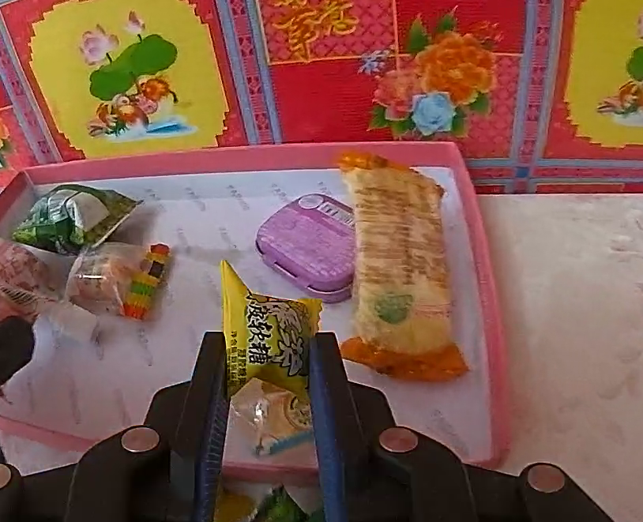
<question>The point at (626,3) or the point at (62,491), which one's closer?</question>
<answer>point at (62,491)</answer>
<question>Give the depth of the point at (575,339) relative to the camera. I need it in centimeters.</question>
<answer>19.3</answer>
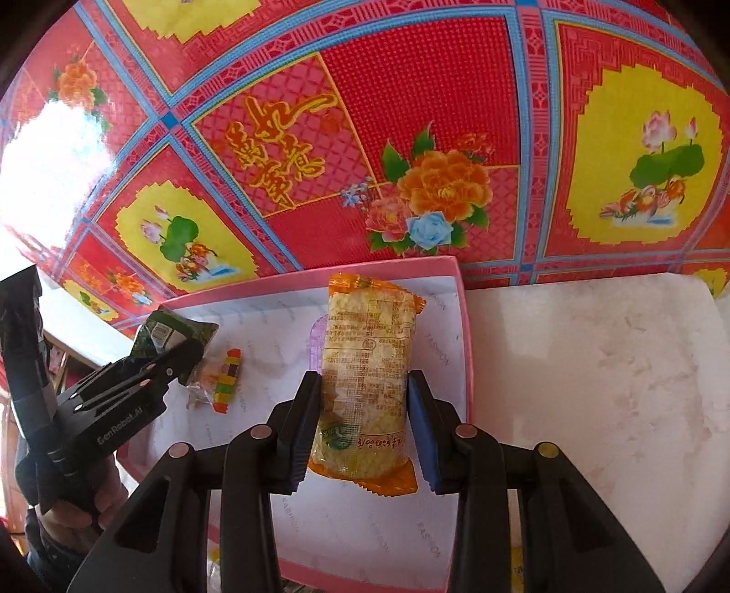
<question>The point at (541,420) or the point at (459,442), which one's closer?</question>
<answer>point at (459,442)</answer>
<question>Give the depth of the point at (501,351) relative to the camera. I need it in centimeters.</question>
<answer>14.0</answer>
